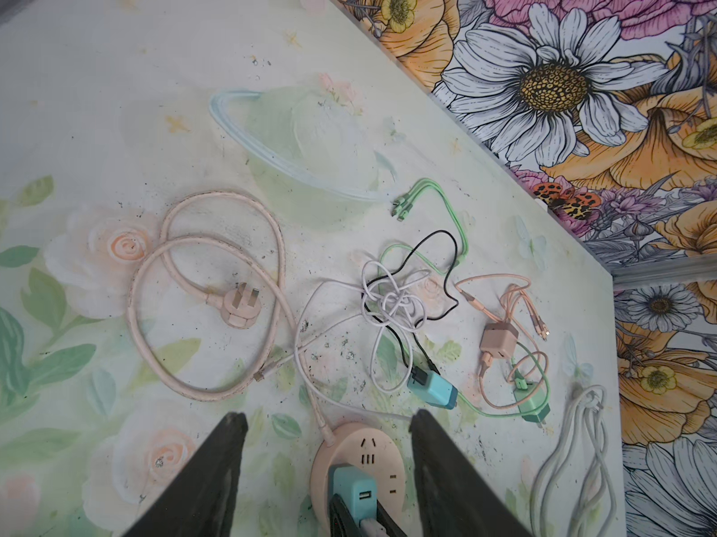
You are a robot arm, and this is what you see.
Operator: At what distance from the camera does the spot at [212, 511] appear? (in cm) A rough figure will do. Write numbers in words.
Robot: seven centimetres
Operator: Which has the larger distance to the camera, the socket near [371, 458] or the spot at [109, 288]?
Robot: the socket near [371, 458]
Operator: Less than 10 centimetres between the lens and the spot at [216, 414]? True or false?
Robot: false
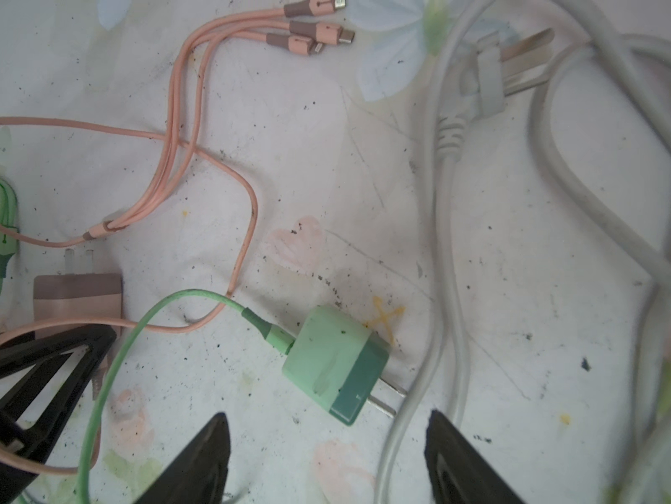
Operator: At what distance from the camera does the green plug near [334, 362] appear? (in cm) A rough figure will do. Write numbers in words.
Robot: fourteen centimetres
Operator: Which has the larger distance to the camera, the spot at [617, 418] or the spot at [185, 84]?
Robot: the spot at [185, 84]
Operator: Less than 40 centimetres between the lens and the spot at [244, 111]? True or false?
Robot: true
